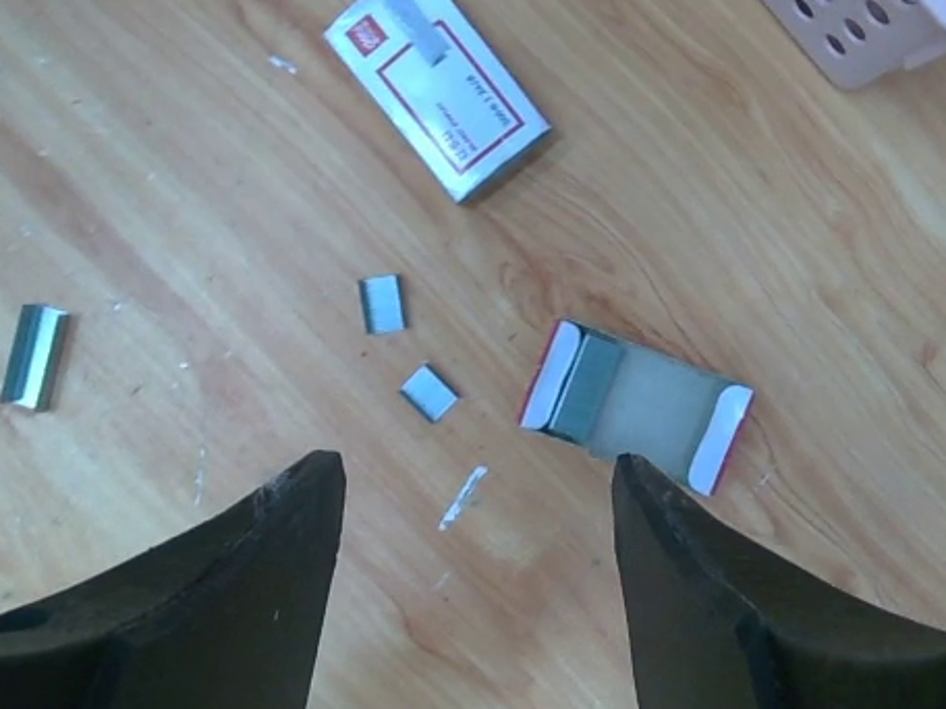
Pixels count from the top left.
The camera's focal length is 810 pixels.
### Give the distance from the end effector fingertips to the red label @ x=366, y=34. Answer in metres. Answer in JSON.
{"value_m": 0.17}

